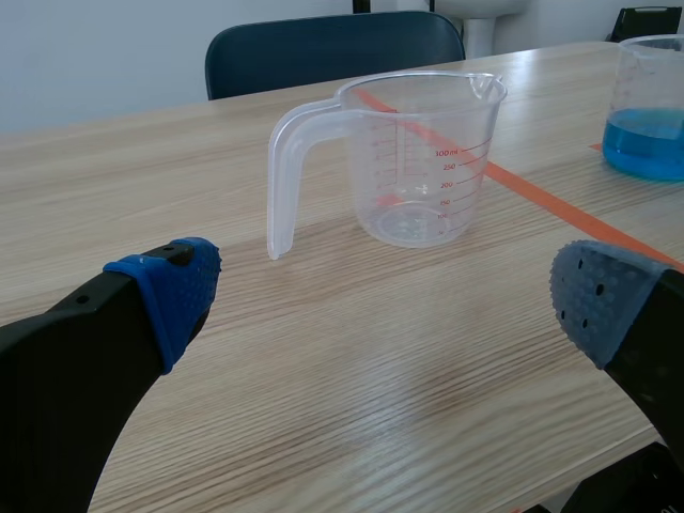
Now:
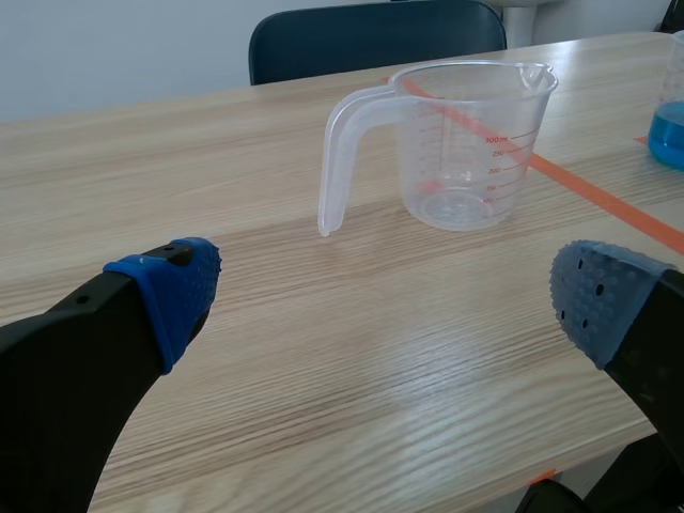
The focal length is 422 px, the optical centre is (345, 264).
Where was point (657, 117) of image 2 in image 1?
[610, 124]
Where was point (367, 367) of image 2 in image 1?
[315, 404]
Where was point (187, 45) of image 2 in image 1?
[147, 60]
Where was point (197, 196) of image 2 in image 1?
[141, 219]
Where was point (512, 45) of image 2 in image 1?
[471, 55]
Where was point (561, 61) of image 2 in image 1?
[518, 70]
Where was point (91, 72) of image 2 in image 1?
[45, 89]
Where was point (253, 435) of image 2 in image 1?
[186, 493]
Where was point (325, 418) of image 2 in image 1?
[267, 467]
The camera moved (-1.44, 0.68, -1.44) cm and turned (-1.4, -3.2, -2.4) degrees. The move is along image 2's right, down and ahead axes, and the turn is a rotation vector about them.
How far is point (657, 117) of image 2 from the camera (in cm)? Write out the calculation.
Match in image 1: (610, 124)
Lens distortion: small
Without the rotation = (610, 124) rotated by (1.4, 3.2, 2.4) degrees = (653, 119)
Shift in x = 653 − 657 = -4 px, too small to triangulate
Depth ≈ 32.0 cm
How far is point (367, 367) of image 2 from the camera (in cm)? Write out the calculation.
Match in image 1: (315, 404)
Lens distortion: small
Without the rotation = (315, 404) rotated by (1.4, 3.2, 2.4) degrees = (333, 391)
Shift in x = 333 − 367 = -34 px
Pixels from centre = 333 − 345 = -12 px
Depth = (focal length × move right − pixels from centre × move ahead) / shift = (422 × (-1.44) − (-12) × (-1.44)) / (-34) = (-607.68 − 17.28) / (-34) = -624.96 / (-34) = 18.4 cm
